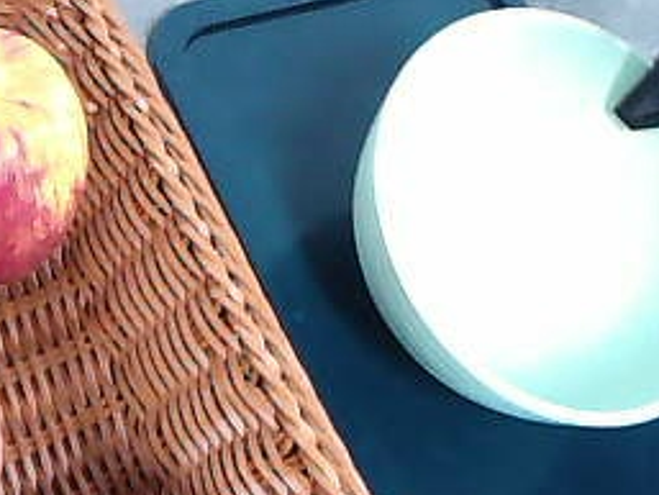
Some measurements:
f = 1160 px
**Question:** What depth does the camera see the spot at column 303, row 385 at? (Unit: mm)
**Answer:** 326

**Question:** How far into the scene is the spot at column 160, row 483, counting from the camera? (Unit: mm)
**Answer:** 351

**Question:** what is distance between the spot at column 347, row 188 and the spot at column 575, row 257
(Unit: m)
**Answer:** 0.086

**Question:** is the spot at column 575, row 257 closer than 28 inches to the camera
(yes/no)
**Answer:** yes

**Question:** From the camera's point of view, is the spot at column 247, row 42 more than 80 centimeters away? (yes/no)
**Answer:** no

